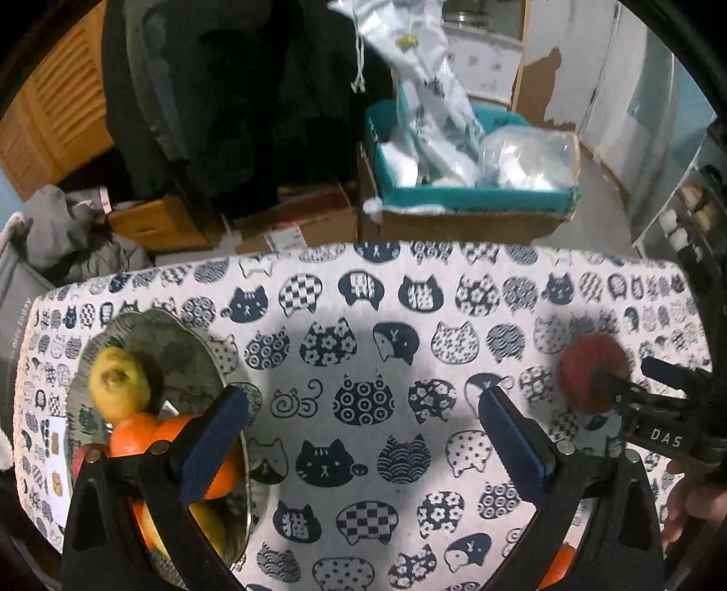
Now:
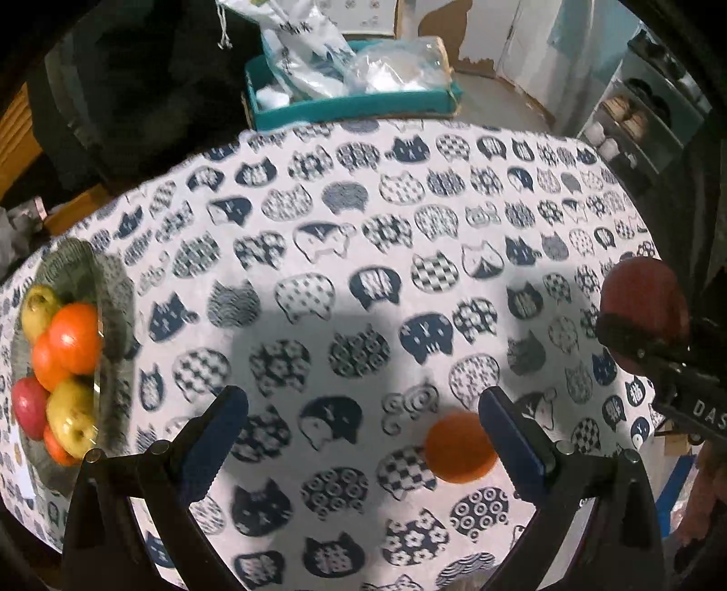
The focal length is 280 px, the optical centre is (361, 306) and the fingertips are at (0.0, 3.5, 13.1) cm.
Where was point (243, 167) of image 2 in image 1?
[406, 282]
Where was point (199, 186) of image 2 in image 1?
[356, 298]
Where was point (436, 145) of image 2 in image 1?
[579, 285]
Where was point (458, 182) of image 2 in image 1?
[590, 327]
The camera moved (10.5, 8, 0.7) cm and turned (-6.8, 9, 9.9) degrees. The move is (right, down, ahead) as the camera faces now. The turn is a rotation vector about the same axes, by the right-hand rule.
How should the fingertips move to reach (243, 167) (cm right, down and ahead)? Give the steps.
Same point in image 1: (406, 282)
Lens distortion: too large to triangulate
Estimated depth ~ 22.0 cm
Right of the camera ~ -11.0 cm
Down from the camera ~ -13.0 cm
From the fingertips = (right, down, depth) - fingertips = (-11.0, -13.0, 22.0) - (0.0, 3.5, 13.1) = (-11.0, -16.5, 8.9) cm
Would closing now pinch that exact spot? no
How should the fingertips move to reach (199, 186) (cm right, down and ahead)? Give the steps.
Same point in image 1: (356, 298)
Lens distortion: too large to triangulate
Estimated depth ~ 20.1 cm
Right of the camera ~ -14.4 cm
Down from the camera ~ -10.7 cm
From the fingertips = (right, down, depth) - fingertips = (-14.4, -10.7, 20.1) - (0.0, 3.5, 13.1) = (-14.4, -14.2, 7.0) cm
Would closing now pinch that exact spot? no
